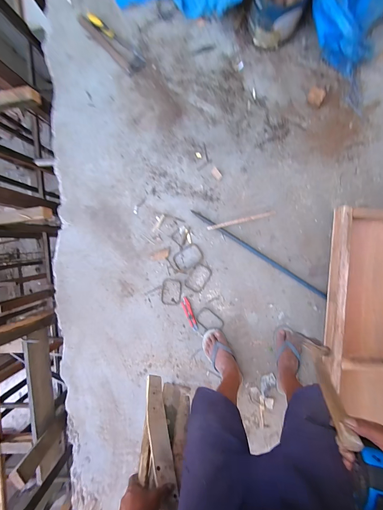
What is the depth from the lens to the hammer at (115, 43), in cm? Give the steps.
Edge pixels: (81, 14), (138, 71)
Real size across the line of sight ≈ 34.0 cm
Size in pixels = √((138 - 81)² + (71 - 14)²) = 81 px
Focal length ≈ 260 px
Depth = focal length × real size / size in pixels = 260 × 34.0 / 81 = 109.1 cm
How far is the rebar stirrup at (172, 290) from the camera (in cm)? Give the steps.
Edge pixels: (171, 278), (171, 305)
Real size across the line of sight ≈ 12.3 cm
Size in pixels = 305 - 278 = 27 px
Depth = focal length × real size / size in pixels = 260 × 12.3 / 27 = 118.4 cm
